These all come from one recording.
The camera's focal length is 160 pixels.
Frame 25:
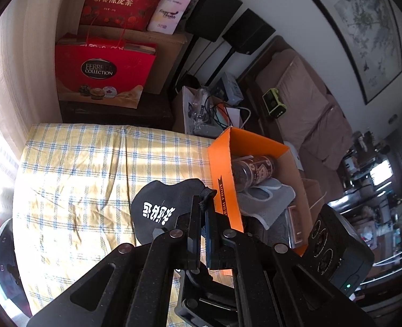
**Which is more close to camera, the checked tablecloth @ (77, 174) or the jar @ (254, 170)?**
checked tablecloth

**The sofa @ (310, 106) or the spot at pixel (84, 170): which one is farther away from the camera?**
sofa @ (310, 106)

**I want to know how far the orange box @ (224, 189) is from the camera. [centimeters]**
29.7

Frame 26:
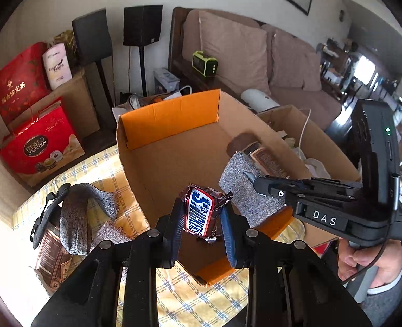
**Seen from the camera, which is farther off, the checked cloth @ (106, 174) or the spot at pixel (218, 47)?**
spot at pixel (218, 47)

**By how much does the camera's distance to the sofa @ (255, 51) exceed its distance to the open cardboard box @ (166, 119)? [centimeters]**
47.1

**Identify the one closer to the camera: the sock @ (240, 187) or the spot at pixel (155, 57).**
sock @ (240, 187)

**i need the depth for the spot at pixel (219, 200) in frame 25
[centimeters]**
31.6

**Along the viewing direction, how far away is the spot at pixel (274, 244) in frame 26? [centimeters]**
7.0

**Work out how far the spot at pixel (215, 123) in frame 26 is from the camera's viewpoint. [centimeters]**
40.8

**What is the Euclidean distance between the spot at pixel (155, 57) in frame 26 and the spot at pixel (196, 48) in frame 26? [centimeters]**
28.6

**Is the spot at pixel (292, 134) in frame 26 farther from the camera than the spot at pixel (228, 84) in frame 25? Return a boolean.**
False

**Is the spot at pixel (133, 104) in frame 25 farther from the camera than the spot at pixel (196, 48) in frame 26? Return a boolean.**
False

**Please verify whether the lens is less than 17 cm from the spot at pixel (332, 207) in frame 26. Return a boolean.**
True

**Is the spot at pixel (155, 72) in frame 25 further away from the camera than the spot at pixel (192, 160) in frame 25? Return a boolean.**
True

